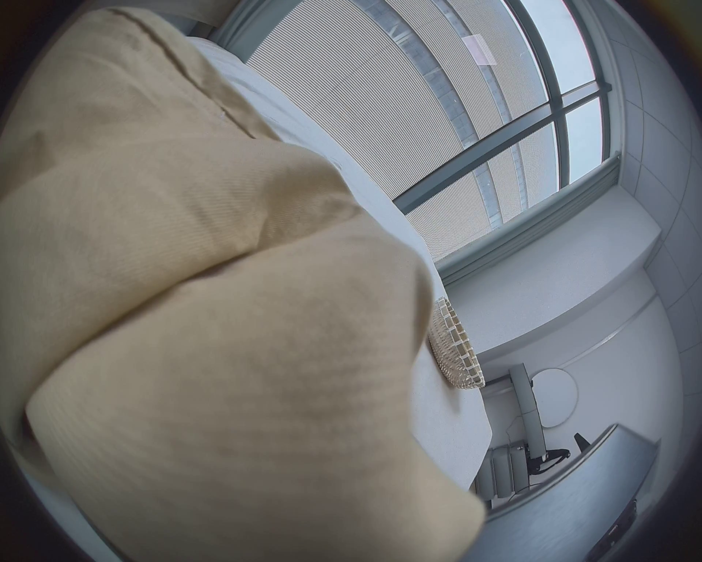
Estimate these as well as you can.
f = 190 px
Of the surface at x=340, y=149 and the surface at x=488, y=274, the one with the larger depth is the surface at x=488, y=274.
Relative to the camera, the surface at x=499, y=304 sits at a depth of one hundred forty-four centimetres.
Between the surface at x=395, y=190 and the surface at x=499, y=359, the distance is two hundred nine centimetres.
